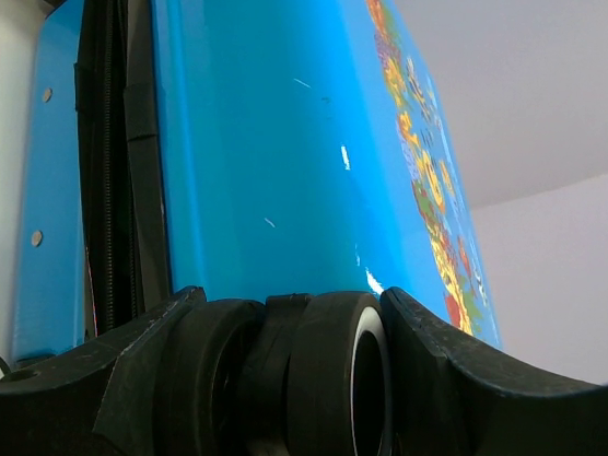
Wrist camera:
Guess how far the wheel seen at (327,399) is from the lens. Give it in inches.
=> The wheel seen at (327,399) lies at roughly 3.7 in from the camera.
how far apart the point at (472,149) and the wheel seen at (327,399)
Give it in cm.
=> The segment joining the point at (472,149) and the wheel seen at (327,399) has a length of 82.2 cm.
